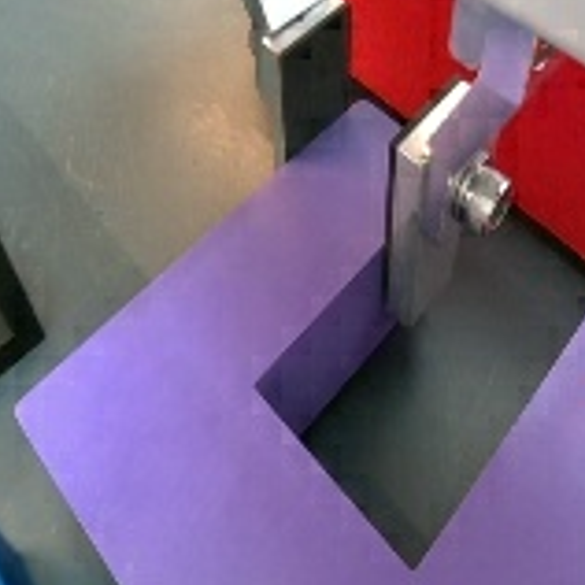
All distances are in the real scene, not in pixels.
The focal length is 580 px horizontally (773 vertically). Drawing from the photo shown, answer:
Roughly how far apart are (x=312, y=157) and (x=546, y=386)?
0.241ft

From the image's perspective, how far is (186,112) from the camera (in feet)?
0.67

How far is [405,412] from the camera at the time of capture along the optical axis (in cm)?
14.5

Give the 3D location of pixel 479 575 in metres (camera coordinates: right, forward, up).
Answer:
(0.033, 0.097, -0.037)

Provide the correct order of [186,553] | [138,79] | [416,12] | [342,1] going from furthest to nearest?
[138,79] > [416,12] > [342,1] > [186,553]

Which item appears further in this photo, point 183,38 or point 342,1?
point 183,38

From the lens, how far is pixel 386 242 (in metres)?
0.14

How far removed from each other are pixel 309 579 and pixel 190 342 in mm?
47

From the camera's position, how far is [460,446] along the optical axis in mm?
139

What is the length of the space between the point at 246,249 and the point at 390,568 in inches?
2.59

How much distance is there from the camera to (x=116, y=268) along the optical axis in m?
0.17

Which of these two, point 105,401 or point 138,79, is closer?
point 105,401

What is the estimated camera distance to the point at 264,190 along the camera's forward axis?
14.8 centimetres

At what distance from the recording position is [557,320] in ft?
0.51

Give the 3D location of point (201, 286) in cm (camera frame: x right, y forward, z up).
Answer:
(-2.0, 13.3, 0.1)

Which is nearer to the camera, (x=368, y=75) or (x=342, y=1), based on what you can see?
(x=342, y=1)

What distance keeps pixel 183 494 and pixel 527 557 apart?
0.207 ft

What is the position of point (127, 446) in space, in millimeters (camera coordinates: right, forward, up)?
(-32, 112, -22)

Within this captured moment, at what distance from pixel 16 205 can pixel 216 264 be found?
84 mm

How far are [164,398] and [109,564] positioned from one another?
27 mm

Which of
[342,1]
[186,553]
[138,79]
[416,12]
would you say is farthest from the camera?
[138,79]

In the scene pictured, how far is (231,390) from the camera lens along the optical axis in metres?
0.12

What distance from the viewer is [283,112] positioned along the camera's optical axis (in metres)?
0.15
